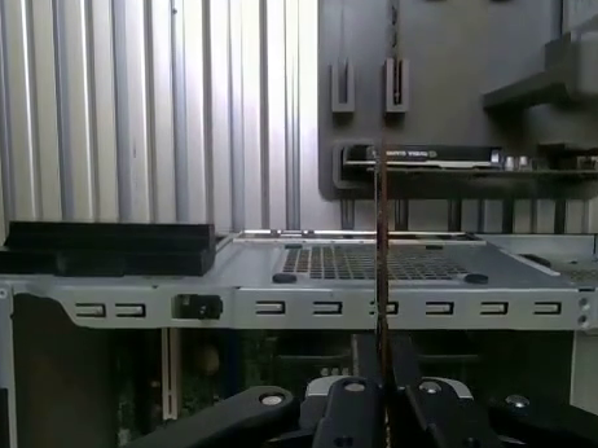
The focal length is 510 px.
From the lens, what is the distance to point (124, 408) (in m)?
0.374

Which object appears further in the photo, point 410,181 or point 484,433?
point 410,181

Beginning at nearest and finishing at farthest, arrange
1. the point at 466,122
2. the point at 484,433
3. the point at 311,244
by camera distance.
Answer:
the point at 484,433 → the point at 311,244 → the point at 466,122

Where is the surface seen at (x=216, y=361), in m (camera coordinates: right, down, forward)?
(-0.057, 0.097, 0.366)

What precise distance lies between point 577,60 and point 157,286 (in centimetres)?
20.4

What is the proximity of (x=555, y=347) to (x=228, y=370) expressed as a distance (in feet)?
0.730

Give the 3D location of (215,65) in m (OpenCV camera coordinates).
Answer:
(-0.057, -0.110, 0.359)

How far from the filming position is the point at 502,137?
34.8 centimetres

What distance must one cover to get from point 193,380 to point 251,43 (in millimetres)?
239

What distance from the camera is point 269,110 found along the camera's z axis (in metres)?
0.360

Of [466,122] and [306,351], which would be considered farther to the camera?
[466,122]

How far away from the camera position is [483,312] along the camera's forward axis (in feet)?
0.649

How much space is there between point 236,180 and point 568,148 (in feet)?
0.741

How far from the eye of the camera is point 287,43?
35.5 cm

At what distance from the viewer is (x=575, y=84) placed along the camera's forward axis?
219 mm

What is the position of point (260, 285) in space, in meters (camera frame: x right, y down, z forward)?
(-0.015, 0.024, 0.205)

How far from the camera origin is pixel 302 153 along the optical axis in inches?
14.26

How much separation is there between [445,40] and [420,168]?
117 mm

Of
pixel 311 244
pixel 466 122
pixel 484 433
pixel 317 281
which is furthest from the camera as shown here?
pixel 466 122

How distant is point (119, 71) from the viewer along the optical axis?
362mm

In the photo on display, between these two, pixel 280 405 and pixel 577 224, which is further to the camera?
pixel 577 224

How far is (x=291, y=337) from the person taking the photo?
0.731 ft

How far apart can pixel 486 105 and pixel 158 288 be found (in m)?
0.253
